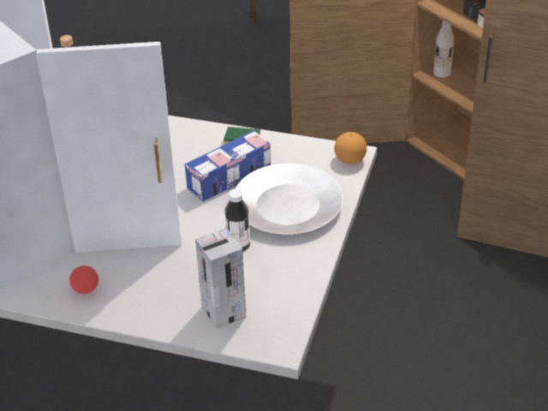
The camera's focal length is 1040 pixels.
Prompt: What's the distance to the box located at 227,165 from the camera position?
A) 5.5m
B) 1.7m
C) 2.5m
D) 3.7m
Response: C) 2.5m

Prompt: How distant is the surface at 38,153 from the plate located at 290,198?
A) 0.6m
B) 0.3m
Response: A) 0.6m

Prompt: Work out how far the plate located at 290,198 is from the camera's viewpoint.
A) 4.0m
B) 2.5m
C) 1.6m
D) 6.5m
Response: B) 2.5m

